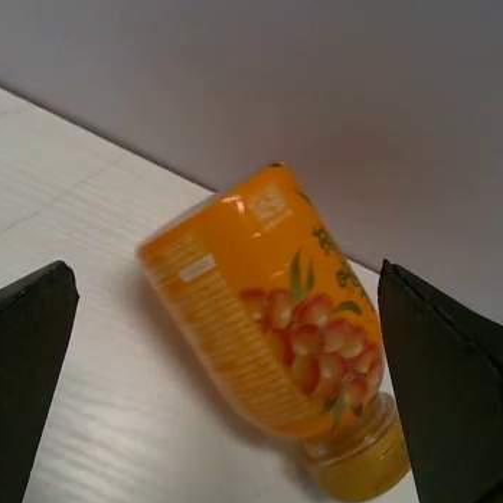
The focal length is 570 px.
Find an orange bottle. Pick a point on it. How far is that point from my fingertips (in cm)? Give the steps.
Where the fingertips would meet: at (225, 277), depth ≈ 14.9 cm
Orange bottle: at (276, 314), depth ≈ 17.1 cm
Ahead = object depth - fingertip depth = 17.1 - 14.9 = 2.2 cm
Right of the fingertips ≈ 1.4 cm
Down from the fingertips ≈ 1.4 cm
Distance = √(ahead² + right² + down²) = √(2.2² + 1.4² + 1.4²) = 3.0 cm
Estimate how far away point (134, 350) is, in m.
0.214
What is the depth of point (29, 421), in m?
0.120
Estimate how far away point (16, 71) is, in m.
0.232
